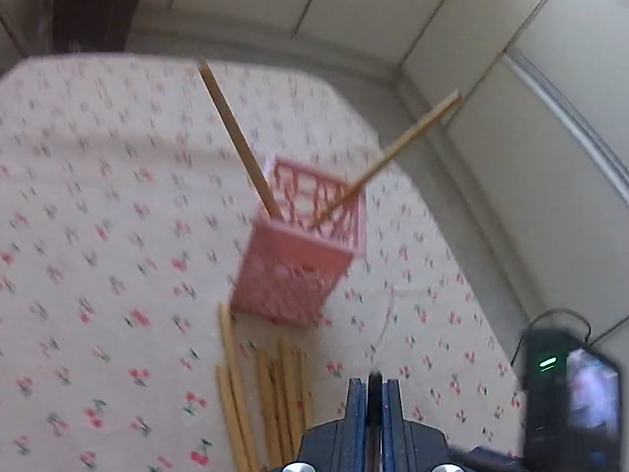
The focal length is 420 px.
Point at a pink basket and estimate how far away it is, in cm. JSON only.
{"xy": [291, 268], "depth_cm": 27.6}
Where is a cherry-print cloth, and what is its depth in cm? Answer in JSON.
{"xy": [37, 351], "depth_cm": 21.5}
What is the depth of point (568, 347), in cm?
20.1
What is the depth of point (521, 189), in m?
0.94
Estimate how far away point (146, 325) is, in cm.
27.1
